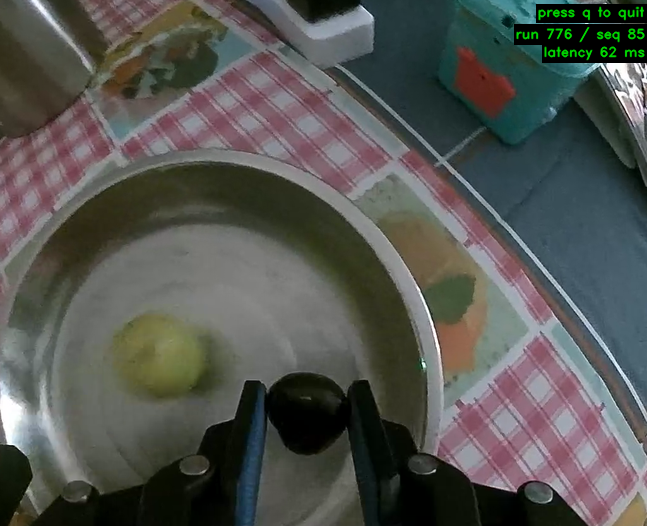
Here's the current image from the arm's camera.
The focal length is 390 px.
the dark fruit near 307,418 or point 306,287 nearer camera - The dark fruit near 307,418
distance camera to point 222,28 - 9.8 inches
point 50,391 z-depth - 6.8 inches
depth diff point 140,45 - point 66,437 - 3.3 inches
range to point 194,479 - 2.6 inches
